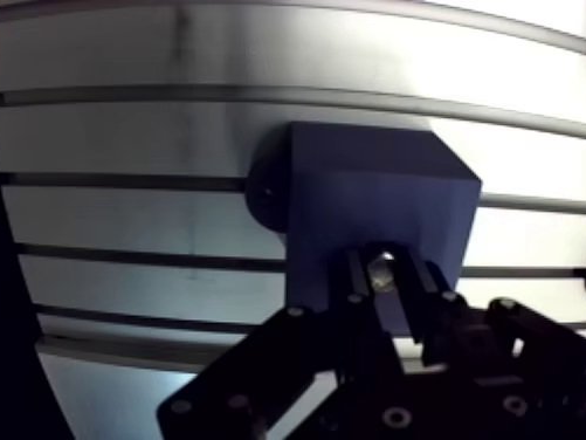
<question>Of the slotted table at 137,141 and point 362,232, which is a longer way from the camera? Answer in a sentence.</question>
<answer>The slotted table at 137,141, it's more distant.</answer>
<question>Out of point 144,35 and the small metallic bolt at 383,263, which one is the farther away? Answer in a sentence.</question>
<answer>That would be point 144,35.</answer>
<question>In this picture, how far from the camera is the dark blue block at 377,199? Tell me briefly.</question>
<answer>16.6 centimetres.</answer>
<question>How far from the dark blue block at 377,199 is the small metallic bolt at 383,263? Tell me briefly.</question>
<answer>Around 2.5 centimetres, point to point.</answer>
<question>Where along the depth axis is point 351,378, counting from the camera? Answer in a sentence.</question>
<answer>It's about 9.8 centimetres away.</answer>
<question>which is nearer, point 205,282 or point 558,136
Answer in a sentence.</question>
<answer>Point 558,136 is closer.</answer>
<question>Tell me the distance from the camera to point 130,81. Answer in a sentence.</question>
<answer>It's about 21.2 centimetres away.</answer>
